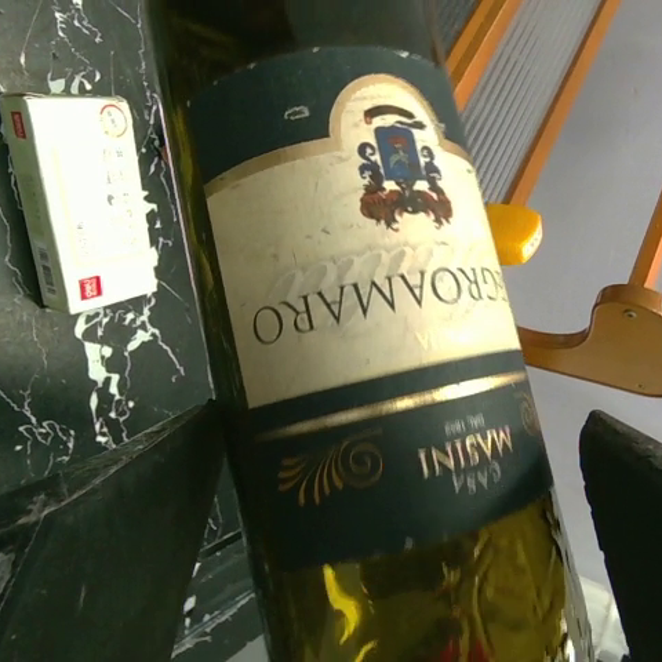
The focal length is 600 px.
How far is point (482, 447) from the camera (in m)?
0.116
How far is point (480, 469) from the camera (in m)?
0.115
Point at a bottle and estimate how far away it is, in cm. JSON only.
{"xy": [407, 544], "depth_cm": 11.0}
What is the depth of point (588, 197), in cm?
75.1
